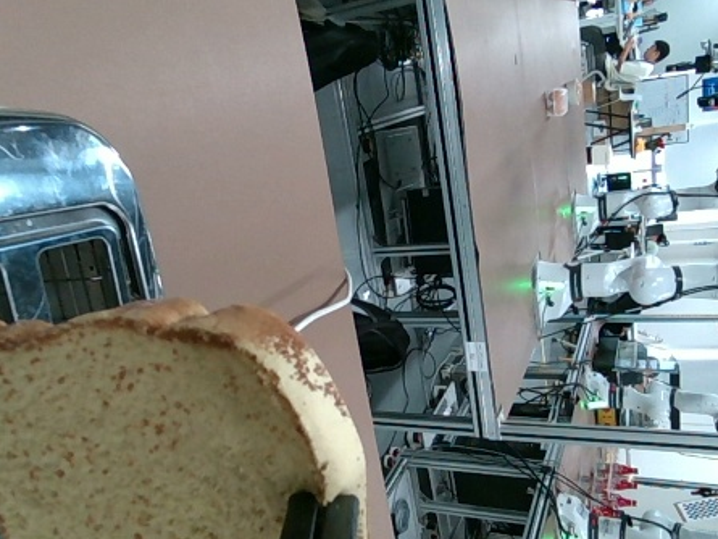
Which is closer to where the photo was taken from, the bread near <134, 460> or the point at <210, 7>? The bread near <134, 460>
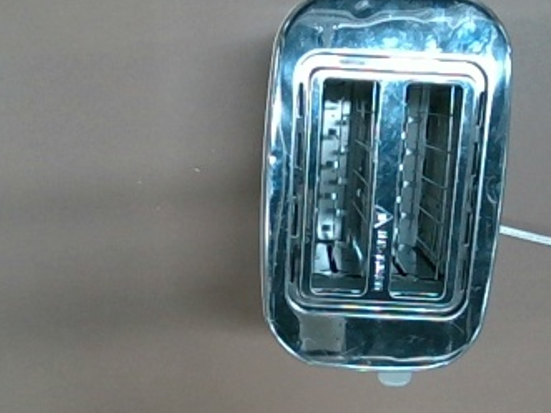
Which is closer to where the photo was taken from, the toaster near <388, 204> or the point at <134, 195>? The toaster near <388, 204>
